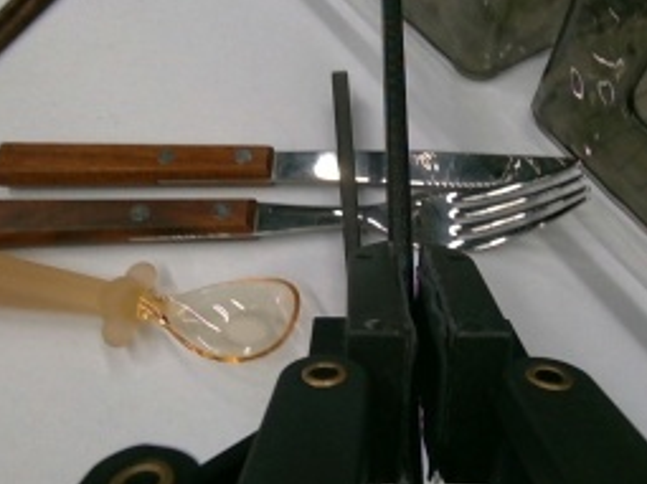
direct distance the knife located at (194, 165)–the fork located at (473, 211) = 9 cm
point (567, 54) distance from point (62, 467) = 19 cm
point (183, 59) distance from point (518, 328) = 17 cm
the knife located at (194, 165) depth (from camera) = 19 cm
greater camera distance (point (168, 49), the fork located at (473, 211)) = point (168, 49)
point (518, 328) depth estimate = 16 cm
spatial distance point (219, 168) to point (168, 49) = 8 cm
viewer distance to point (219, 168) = 19 cm
